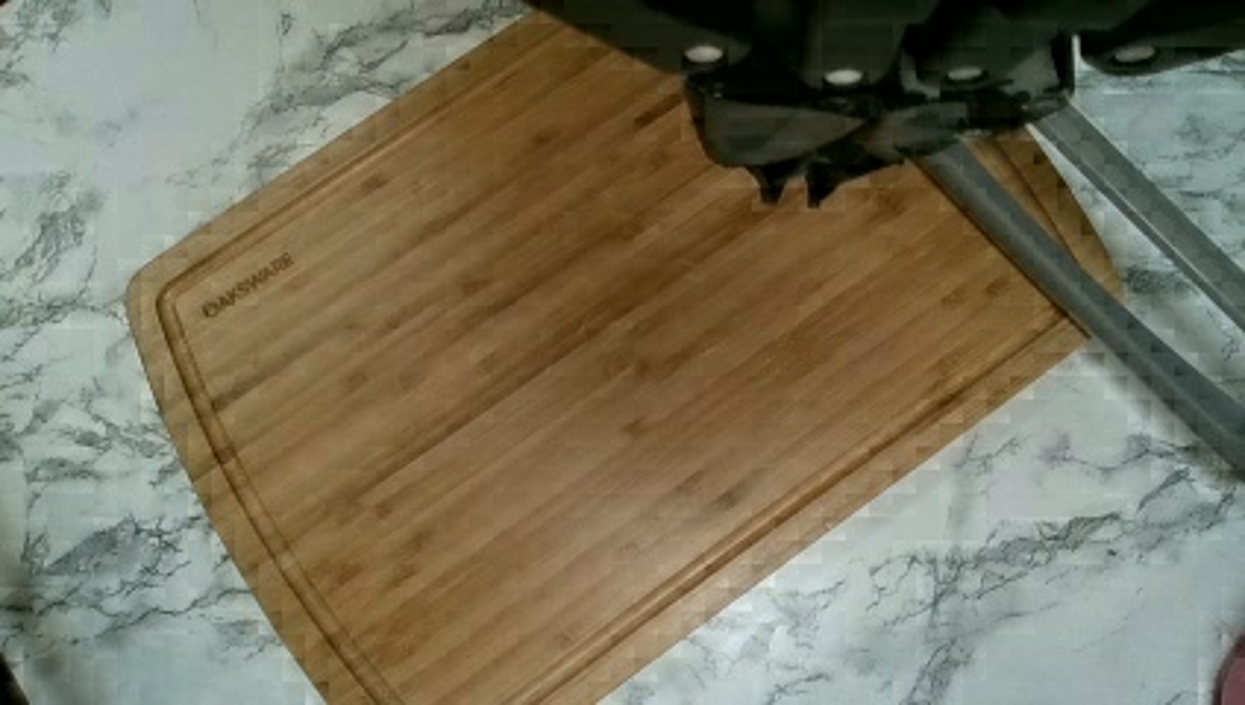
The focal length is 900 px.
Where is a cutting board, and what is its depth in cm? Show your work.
Position in the image: (588, 395)
Edges: (397, 100), (751, 583)
Span in pixels = √((751 − 397)² + (583 − 100)²) = 599 px
Real span ≈ 29.6 cm
Depth = focal length × real span / span in pixels = 900 × 29.6 / 599 = 44.5 cm
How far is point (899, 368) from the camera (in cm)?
41.9
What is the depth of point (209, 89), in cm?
47.9
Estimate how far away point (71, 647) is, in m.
0.421
